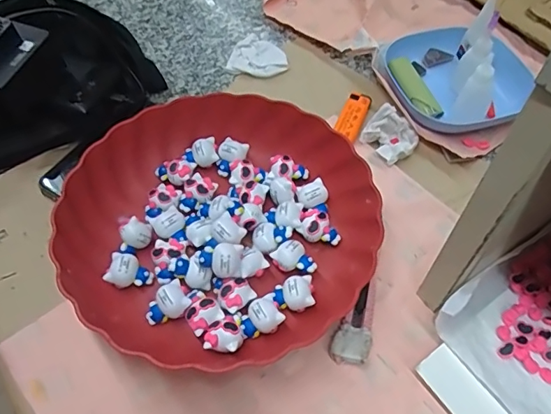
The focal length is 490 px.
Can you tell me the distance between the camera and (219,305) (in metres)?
0.366

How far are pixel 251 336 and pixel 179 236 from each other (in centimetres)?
10.1

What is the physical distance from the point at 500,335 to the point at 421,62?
322mm

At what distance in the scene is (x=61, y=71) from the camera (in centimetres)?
48.5

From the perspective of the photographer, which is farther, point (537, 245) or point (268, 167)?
point (268, 167)

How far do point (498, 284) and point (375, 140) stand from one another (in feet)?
0.580

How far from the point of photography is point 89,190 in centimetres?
41.1

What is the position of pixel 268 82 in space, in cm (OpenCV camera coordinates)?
(-0.8, -13.5, 53.7)

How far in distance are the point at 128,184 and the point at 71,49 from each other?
0.168m

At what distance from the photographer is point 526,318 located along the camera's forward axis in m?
0.356

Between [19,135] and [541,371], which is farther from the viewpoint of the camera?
[19,135]

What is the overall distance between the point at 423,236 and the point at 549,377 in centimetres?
13.6

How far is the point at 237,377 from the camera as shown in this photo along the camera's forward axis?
348 mm

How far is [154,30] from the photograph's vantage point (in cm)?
59.5

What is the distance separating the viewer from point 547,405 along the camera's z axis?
32.8cm

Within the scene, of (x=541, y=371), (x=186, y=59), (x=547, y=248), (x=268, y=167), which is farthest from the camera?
(x=186, y=59)

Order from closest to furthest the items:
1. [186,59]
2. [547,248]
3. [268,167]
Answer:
1. [547,248]
2. [268,167]
3. [186,59]

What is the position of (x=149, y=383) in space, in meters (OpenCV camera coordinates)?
(-0.089, 0.125, 0.347)

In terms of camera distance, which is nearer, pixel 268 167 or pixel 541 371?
pixel 541 371

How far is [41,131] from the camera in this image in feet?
1.507

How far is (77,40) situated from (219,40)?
164 mm

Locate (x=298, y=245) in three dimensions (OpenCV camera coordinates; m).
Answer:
(0.018, 0.031, 0.391)

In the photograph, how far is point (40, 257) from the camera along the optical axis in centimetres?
40.9
